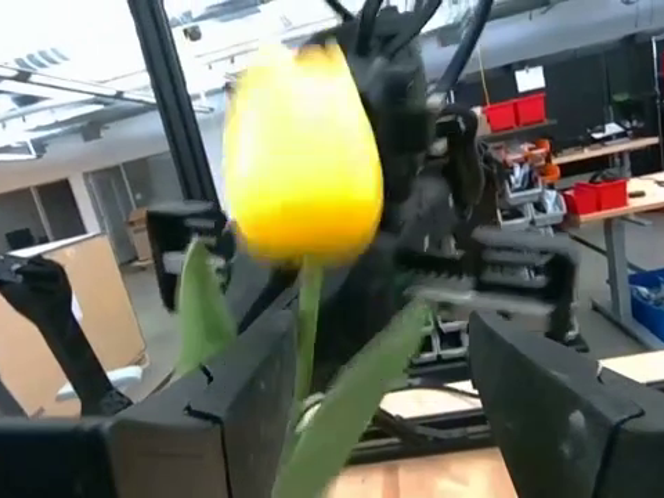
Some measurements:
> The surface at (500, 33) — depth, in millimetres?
Around 4473 mm.
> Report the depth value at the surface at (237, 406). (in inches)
Around 2.5 in.
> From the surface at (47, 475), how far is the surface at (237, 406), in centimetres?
Around 2.9 cm.
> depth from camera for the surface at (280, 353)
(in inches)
Around 3.4 in.
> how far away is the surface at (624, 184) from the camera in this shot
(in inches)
Around 79.4 in.
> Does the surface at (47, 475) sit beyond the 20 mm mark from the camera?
Yes.
